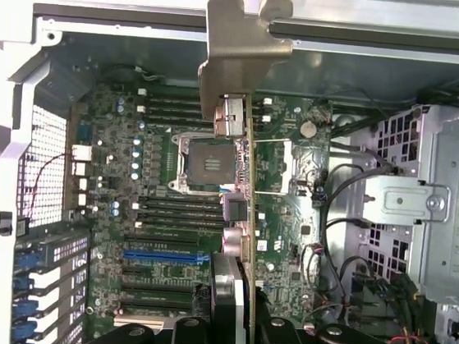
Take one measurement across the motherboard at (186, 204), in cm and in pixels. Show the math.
Real size ≈ 29.2 cm
Edge pixels: (85, 211), (325, 196)
Apparent size = sqrt((325 - 85)^2 + (211 - 196)^2) = 240 px
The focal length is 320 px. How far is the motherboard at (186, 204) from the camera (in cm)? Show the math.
Distance = focal length * real size / apparent size = 320 * 29.2 / 240 = 38.9 cm
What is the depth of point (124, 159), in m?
0.393
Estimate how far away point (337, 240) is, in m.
0.413
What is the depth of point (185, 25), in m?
0.243
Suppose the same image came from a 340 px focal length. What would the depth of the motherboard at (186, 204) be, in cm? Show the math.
Distance = focal length * real size / apparent size = 340 * 29.2 / 240 = 41.4 cm
